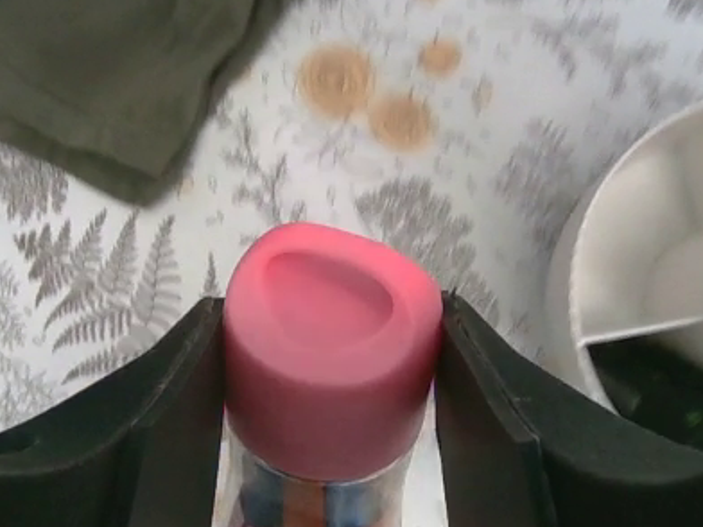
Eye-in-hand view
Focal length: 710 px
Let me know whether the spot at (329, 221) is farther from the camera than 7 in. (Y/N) Y
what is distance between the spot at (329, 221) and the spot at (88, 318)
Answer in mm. 135 mm
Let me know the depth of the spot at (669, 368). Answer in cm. 26.0 cm
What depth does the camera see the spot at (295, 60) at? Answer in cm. 36.2 cm
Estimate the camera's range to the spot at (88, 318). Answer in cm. 36.4 cm
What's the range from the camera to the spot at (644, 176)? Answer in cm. 27.8 cm
